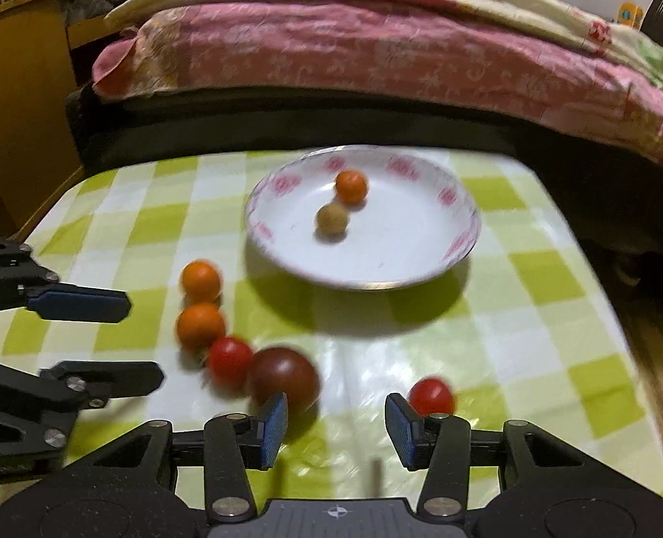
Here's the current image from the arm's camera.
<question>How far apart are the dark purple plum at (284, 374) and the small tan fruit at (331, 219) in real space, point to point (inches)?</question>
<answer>Roughly 5.7 inches.</answer>
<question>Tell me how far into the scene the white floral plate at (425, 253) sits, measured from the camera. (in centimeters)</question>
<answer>27.6 centimeters.</answer>
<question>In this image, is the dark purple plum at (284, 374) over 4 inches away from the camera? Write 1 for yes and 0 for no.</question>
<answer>1</answer>
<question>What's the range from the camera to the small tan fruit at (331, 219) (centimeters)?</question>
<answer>Roughly 28.6 centimeters.</answer>
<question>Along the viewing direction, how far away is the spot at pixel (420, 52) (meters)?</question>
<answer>Somewhere near 0.336 meters.</answer>
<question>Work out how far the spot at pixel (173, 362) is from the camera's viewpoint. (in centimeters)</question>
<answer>Roughly 22.1 centimeters.</answer>
